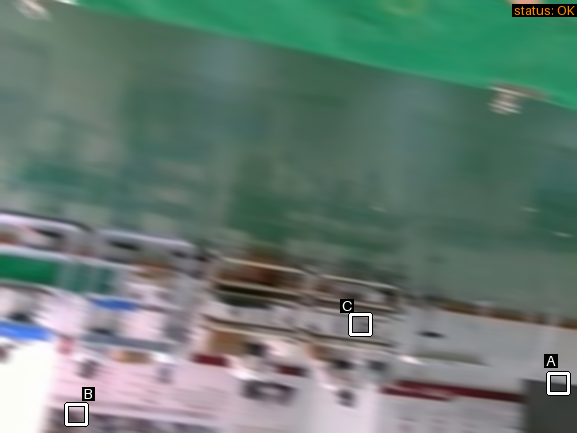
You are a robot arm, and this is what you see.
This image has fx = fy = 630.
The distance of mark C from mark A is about 2.00 meters.
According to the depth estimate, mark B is 5.76 meters from the camera.
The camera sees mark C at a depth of 5.89 meters.
